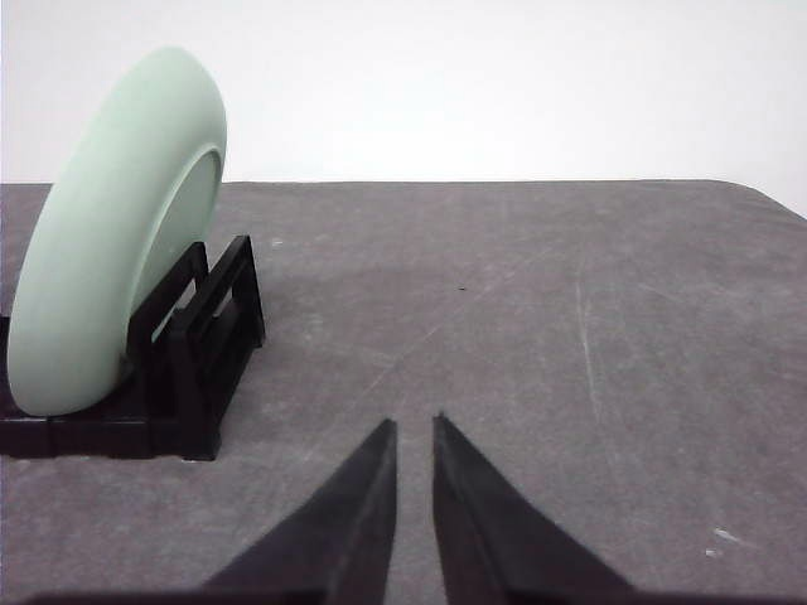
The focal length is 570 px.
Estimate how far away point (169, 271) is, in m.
0.287
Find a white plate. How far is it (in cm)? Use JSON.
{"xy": [130, 202], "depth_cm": 22.8}
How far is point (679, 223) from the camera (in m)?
0.592
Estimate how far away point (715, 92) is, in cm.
66.4
